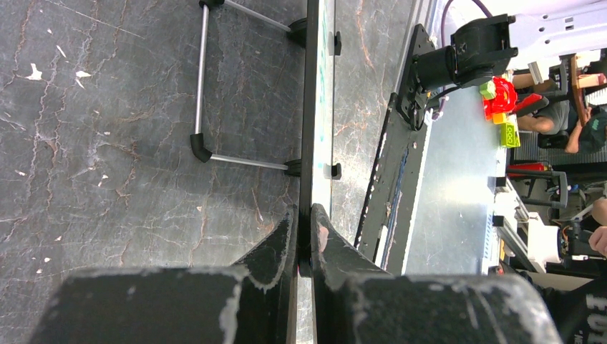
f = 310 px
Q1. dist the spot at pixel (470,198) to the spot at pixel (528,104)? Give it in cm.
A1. 46.3 cm

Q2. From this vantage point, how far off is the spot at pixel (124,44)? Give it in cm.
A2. 23.2 cm

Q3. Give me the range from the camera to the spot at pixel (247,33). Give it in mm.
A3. 311 mm

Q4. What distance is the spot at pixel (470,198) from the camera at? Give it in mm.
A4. 700 mm

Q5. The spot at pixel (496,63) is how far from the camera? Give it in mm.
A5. 436 mm

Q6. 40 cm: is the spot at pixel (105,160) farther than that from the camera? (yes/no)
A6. no

